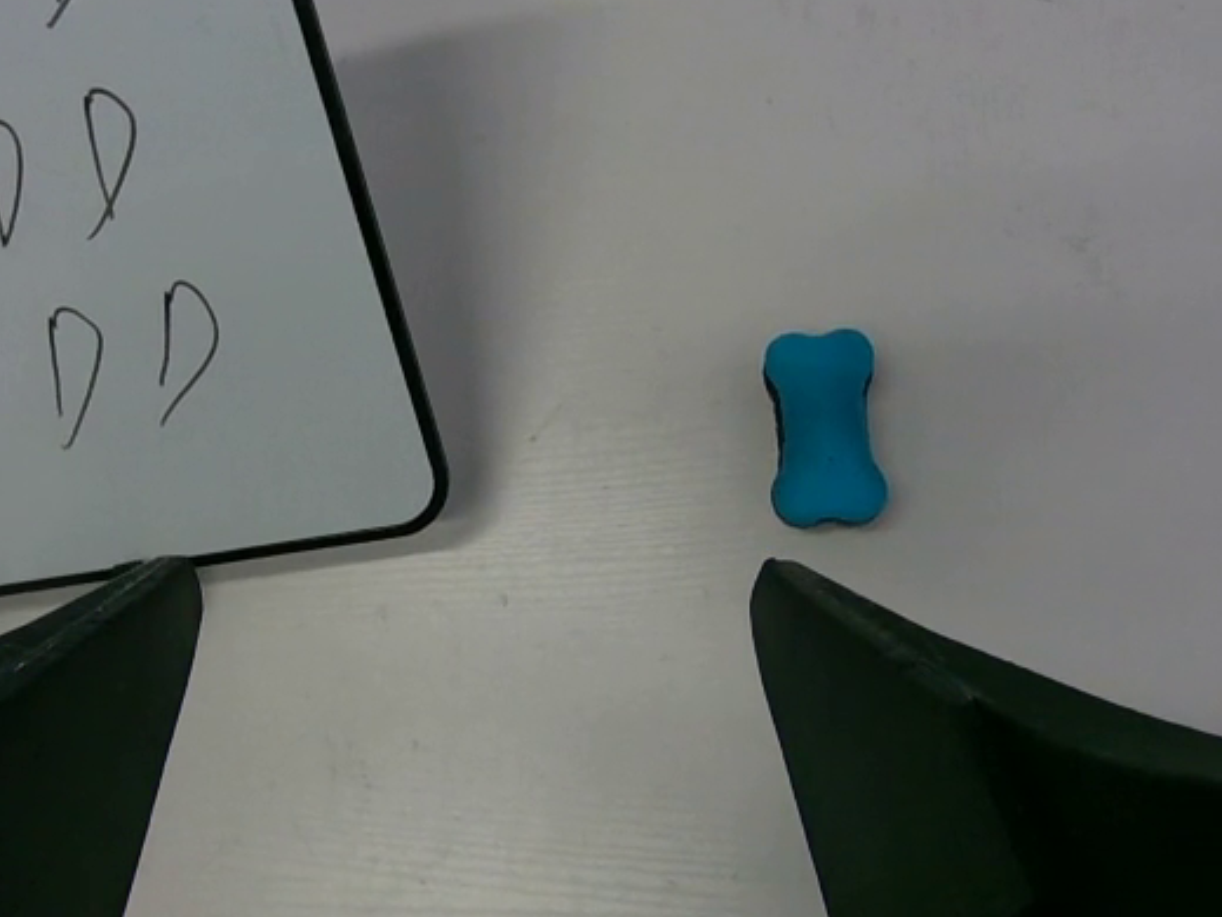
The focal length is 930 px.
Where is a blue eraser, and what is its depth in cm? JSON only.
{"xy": [833, 480], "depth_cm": 32.6}
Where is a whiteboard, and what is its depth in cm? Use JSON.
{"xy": [64, 316], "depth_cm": 35.3}
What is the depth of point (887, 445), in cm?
34.3
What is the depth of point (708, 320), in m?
0.372
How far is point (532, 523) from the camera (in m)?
0.376
